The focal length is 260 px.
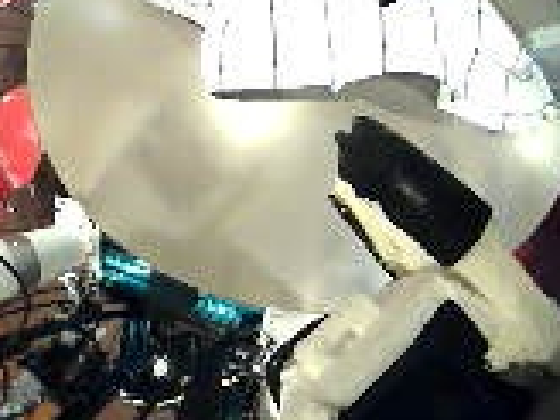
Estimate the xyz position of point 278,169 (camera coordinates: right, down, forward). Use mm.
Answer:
(-1, -45, 290)

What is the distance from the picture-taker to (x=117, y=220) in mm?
324

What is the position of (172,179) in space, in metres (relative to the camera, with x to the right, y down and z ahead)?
(-0.132, -0.041, 0.307)

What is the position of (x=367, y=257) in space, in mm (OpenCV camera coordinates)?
(97, 50, 286)

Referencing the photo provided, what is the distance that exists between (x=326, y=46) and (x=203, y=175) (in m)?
0.20

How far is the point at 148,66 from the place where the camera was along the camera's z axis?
293 mm

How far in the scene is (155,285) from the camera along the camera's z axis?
0.41 meters

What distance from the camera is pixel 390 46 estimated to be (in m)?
0.23

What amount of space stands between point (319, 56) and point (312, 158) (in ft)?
0.34

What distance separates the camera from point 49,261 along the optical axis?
1.040 feet

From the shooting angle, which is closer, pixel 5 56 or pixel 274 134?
pixel 274 134

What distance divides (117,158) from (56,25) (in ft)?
1.06

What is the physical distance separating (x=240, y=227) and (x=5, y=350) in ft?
0.99

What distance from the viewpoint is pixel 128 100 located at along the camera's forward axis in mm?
303

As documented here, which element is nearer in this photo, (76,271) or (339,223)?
(339,223)

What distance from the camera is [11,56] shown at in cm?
109.8

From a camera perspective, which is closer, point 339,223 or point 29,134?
point 339,223

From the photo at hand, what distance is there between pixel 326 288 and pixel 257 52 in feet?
0.87

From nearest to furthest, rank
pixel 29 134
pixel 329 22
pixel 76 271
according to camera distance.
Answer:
pixel 329 22, pixel 76 271, pixel 29 134

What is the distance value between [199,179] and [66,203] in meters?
0.34

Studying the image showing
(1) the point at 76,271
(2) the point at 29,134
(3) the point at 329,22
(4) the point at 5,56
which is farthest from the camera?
(4) the point at 5,56

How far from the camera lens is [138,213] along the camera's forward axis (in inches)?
12.53

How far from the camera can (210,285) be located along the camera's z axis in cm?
31.3
